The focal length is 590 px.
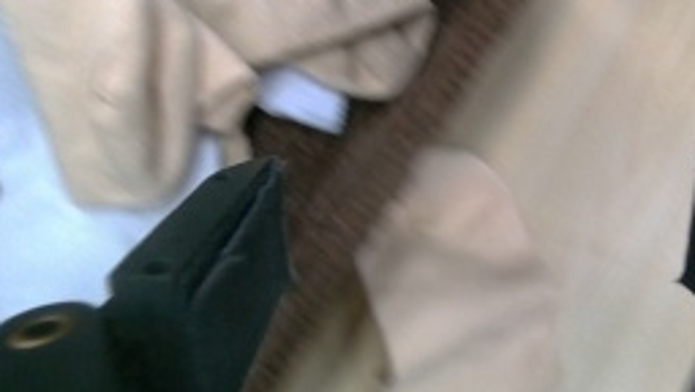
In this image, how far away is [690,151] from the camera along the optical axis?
10.73 inches

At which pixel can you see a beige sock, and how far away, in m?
[167,44], 0.209 m

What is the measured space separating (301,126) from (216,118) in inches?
1.44

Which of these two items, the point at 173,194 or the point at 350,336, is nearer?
the point at 173,194

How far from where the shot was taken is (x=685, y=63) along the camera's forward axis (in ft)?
0.91

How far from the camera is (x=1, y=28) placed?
22.3cm

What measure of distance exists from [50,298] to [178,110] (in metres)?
0.08

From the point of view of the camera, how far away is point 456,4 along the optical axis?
0.26 metres

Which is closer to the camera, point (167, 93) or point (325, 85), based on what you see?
point (167, 93)

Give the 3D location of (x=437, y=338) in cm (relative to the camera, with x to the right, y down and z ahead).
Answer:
(3.9, 6.0, 25.2)

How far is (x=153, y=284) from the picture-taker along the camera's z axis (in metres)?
0.07

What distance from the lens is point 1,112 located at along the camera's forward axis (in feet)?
0.75

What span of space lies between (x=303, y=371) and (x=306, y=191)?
7.2 cm

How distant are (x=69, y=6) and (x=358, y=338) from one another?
0.526 feet

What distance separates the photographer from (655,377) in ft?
0.84

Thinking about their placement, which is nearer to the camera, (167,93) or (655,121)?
(167,93)

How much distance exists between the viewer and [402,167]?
0.479 feet

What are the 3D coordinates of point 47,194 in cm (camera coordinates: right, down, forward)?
(-10.5, -0.1, 22.6)
